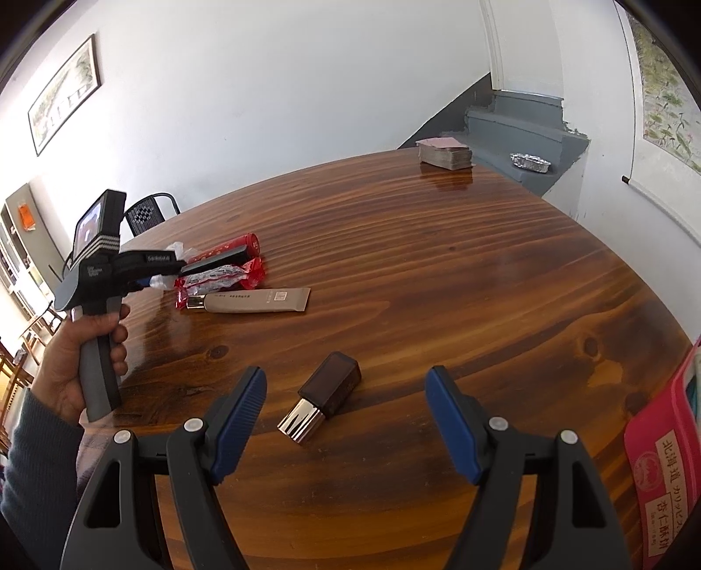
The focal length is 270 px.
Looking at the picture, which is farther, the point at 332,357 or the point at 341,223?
the point at 341,223

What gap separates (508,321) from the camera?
0.565ft

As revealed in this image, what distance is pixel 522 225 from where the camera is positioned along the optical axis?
258mm

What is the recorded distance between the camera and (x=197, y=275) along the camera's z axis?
257 mm

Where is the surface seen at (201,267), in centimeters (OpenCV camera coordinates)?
(-16.1, -3.6, 27.1)

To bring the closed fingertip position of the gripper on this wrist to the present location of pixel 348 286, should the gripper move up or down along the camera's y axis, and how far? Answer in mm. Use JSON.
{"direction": "up", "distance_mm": 47}

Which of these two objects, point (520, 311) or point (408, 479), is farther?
point (520, 311)

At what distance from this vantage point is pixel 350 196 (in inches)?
15.48

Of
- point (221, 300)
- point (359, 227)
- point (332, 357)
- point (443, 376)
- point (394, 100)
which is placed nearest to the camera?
point (443, 376)

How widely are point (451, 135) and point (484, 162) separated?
1.677 feet

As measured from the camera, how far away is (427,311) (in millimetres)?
196

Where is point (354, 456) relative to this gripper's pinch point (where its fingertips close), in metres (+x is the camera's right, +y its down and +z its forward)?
(0.004, 0.049, 0.000)

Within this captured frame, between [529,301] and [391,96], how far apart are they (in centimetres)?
174.8

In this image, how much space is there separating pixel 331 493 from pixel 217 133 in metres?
1.939

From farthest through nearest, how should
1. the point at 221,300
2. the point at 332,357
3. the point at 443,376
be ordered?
the point at 221,300
the point at 332,357
the point at 443,376

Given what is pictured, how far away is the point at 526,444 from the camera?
6.4 centimetres

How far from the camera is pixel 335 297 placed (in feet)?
0.750

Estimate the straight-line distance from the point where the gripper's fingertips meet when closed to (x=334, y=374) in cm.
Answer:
2.3

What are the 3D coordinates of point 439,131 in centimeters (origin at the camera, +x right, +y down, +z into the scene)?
(64.4, -115.0, 150.5)

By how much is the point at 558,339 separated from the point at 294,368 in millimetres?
193

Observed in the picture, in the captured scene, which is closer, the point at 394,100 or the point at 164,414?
the point at 164,414

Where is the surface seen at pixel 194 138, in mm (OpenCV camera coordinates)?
(-1019, -1086, 1376)

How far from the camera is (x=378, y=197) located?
1.215 feet

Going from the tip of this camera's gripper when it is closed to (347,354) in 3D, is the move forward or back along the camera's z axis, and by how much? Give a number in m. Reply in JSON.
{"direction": "forward", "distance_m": 0.054}

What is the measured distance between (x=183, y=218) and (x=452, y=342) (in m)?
0.632

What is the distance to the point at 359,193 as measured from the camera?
0.396 metres

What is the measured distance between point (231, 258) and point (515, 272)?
28.2 cm
